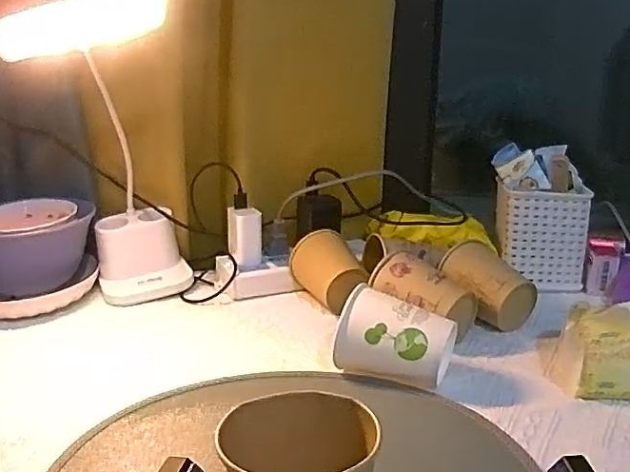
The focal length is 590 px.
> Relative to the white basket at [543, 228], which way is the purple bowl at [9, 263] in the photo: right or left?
left
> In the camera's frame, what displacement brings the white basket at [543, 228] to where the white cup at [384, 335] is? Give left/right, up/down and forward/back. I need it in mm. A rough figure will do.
left: 176 mm, down: 106 mm, back: 180 mm
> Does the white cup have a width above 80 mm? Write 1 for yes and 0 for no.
0
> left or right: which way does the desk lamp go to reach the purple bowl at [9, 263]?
left
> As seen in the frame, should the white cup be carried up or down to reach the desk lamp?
up
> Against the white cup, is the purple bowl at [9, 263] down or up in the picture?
up
